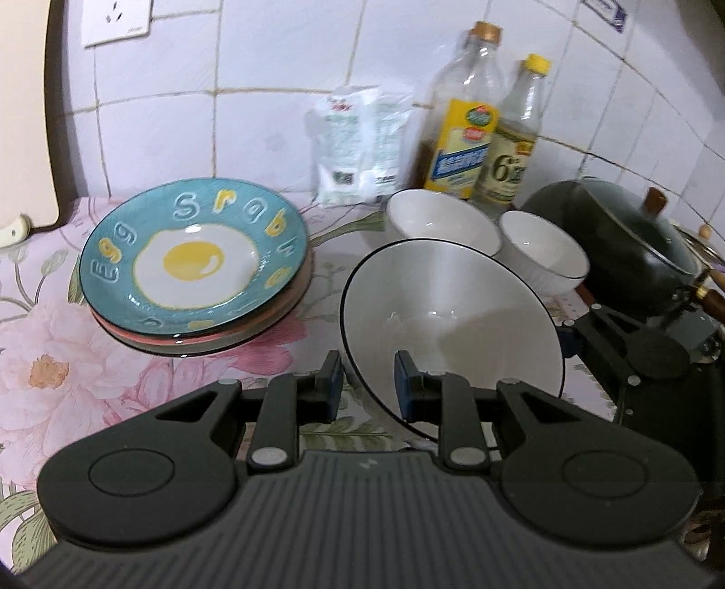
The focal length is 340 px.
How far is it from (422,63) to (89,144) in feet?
1.380

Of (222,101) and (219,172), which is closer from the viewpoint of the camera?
(222,101)

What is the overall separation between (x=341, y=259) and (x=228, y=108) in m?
0.218

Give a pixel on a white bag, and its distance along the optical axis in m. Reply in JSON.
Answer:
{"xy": [359, 146], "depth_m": 0.359}

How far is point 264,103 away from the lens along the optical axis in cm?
33.5

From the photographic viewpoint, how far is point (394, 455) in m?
0.061

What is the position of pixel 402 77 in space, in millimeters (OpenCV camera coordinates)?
(46, -242, 351)

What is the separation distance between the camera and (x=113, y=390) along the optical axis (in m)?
0.185

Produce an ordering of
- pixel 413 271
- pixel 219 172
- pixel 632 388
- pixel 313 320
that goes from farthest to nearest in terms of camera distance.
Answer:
pixel 219 172 > pixel 313 320 > pixel 413 271 > pixel 632 388

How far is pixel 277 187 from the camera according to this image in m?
0.413

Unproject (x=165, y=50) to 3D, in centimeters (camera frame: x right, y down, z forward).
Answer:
(-21.2, -24.5, 25.1)

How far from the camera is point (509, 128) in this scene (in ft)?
1.242

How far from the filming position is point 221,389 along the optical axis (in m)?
0.089

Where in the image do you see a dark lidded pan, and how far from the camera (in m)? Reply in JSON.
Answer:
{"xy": [626, 241], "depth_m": 0.337}

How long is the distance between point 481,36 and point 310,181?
282mm

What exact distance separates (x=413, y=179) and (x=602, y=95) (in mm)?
392

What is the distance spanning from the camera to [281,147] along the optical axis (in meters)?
0.380

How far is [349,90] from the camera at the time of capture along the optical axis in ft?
1.080

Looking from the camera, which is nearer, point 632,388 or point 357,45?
point 632,388

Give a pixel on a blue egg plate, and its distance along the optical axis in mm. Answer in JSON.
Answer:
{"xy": [195, 263], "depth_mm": 262}
